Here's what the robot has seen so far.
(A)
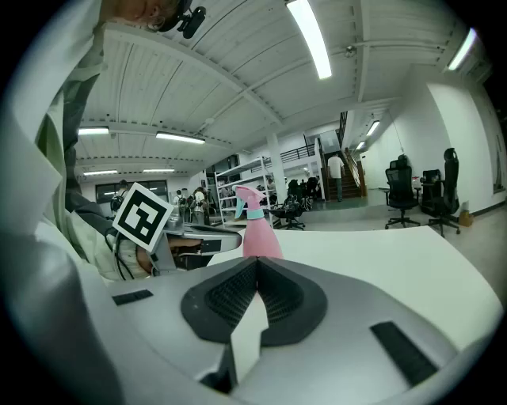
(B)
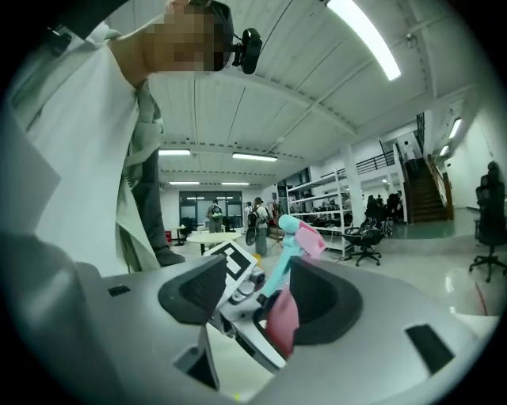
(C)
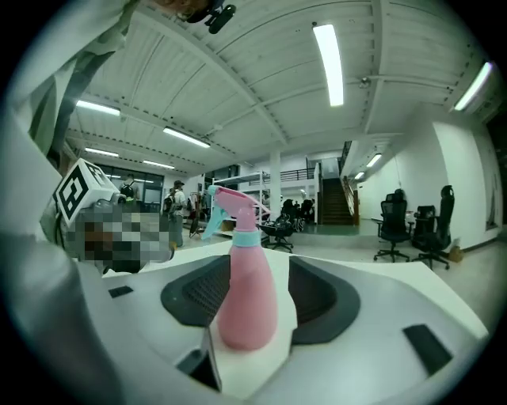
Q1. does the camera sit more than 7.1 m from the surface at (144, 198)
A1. no

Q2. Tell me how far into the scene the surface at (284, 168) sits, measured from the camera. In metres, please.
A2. 7.94 m

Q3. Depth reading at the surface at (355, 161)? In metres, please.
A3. 3.89 m

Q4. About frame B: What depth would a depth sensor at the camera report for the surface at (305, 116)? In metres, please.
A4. 1.97 m

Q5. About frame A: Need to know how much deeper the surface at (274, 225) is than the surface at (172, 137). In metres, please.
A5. 0.91 m

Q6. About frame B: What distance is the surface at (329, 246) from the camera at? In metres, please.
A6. 2.45 m

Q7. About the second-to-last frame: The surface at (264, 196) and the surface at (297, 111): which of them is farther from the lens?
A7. the surface at (264, 196)

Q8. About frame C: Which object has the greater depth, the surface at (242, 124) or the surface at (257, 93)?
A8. the surface at (242, 124)

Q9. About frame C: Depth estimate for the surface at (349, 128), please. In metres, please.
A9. 2.28 m

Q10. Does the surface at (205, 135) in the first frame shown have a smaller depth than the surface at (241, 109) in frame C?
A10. no

